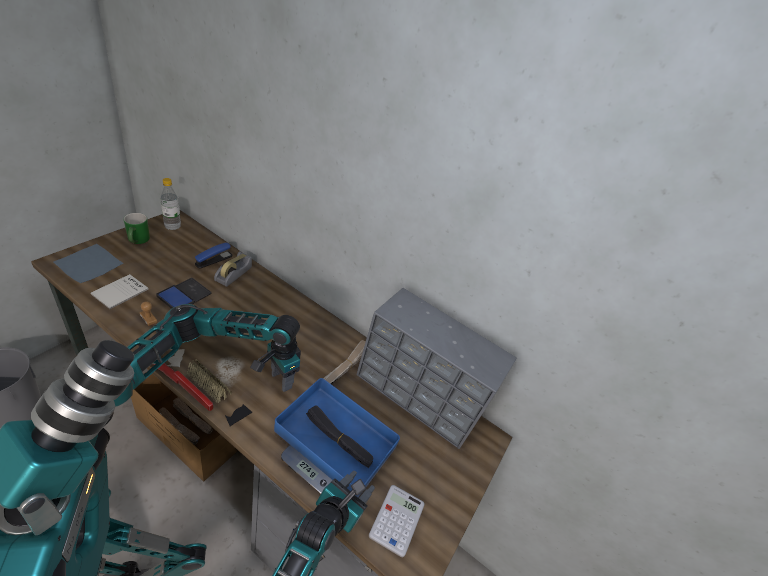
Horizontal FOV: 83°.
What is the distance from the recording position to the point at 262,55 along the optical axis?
126.5 centimetres

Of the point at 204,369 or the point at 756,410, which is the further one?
the point at 204,369

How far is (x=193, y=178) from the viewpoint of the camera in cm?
174.6

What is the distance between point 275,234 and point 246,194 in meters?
0.180

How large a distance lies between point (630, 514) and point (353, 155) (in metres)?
1.323

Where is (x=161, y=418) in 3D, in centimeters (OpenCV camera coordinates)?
(-90.9, 53.3, 177.0)

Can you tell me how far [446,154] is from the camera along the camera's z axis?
1.081 metres

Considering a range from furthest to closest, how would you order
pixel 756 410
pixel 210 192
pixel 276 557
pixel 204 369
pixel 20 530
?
1. pixel 210 192
2. pixel 276 557
3. pixel 204 369
4. pixel 756 410
5. pixel 20 530

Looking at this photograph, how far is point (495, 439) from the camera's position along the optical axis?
1.372 m

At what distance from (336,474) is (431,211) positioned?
736 millimetres

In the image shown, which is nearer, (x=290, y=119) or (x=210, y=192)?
(x=290, y=119)

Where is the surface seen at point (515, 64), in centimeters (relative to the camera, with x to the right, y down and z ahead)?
(27.4, -46.6, 90.2)

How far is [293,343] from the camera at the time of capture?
45.25 inches

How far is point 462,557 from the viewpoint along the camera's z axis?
184.5 cm

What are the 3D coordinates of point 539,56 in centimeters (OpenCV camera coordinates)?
(31.3, -46.6, 87.1)

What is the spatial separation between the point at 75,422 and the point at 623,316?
110.2cm

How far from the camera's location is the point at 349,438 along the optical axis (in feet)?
3.965

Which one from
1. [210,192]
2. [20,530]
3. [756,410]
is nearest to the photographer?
[20,530]

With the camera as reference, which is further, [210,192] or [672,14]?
[210,192]

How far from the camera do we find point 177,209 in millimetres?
1750

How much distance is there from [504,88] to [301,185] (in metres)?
0.724

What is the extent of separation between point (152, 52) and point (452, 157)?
1.206 meters

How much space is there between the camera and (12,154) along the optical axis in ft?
5.267
